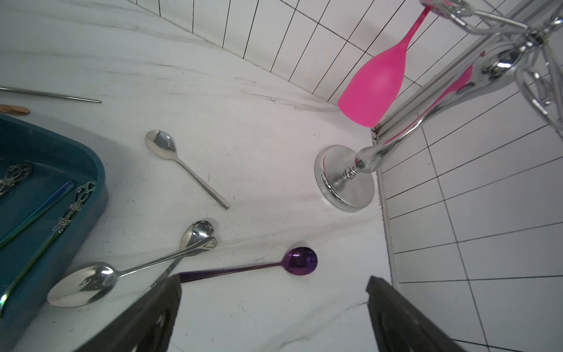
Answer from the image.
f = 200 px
Input: How far into the scene is the point at <83, 102>, counting from the camera?
Output: The photo places the point at <83, 102> at a depth of 12.1 inches.
Input: Is the separation between the point at <260, 331> and the camera under 7 inches? (yes/no)
Output: No.
Input: Would you say the point at <244, 265> or the point at <422, 91> is farther from the camera?
Output: Of the point at <244, 265> and the point at <422, 91>, the one farther from the camera is the point at <422, 91>.
Input: Ranking the point at <249, 316> and the point at <165, 95> by distance from the camera, which comes out farther?
Output: From the camera's viewpoint, the farther of the point at <249, 316> and the point at <165, 95> is the point at <165, 95>.
